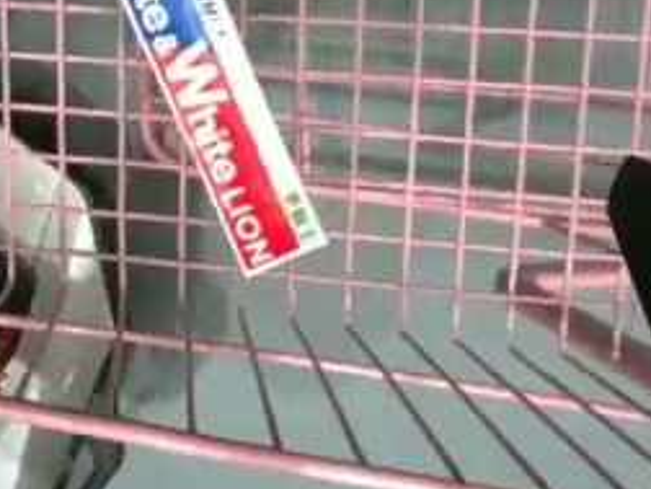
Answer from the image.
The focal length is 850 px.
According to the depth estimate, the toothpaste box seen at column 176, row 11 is 30 cm from the camera.
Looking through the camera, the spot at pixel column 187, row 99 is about 30 cm away.
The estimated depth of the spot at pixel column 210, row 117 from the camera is 31 cm.
